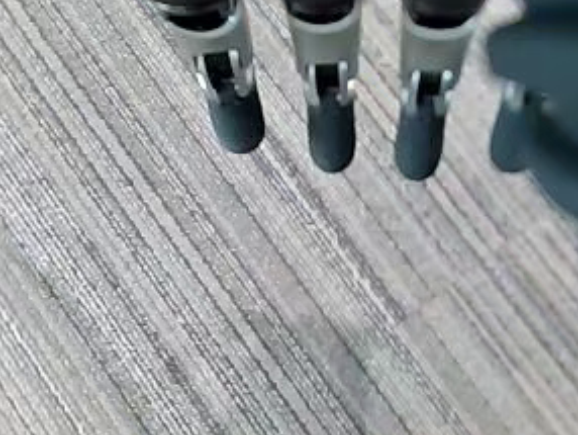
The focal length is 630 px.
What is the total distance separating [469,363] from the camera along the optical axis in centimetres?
44.4

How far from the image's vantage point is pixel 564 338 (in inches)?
17.34

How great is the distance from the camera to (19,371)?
483mm

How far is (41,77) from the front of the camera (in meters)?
0.534

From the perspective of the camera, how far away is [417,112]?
6.69 inches

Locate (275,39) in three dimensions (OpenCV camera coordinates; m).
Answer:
(-0.008, -0.141, 0.526)

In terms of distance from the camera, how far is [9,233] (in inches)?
20.01

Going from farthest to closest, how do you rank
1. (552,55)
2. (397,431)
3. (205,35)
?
(397,431) > (205,35) > (552,55)

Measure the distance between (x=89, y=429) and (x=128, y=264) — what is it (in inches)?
4.59

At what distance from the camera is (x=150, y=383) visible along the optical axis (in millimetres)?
468

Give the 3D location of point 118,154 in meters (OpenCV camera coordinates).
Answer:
(-0.122, -0.045, 0.512)

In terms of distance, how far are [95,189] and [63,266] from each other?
0.060 meters

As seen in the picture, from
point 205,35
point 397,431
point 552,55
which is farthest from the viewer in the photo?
point 397,431

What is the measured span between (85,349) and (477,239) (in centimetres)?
29.2

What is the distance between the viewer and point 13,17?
0.548 meters

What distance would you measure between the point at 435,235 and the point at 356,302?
79mm

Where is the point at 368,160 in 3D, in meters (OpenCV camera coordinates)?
(0.062, -0.043, 0.487)

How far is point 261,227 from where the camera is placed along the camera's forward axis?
0.485 metres

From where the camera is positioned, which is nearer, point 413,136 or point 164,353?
point 413,136

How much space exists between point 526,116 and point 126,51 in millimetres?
506

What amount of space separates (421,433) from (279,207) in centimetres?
19.7

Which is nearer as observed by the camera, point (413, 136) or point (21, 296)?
point (413, 136)

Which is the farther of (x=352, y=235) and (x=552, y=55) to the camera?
(x=352, y=235)
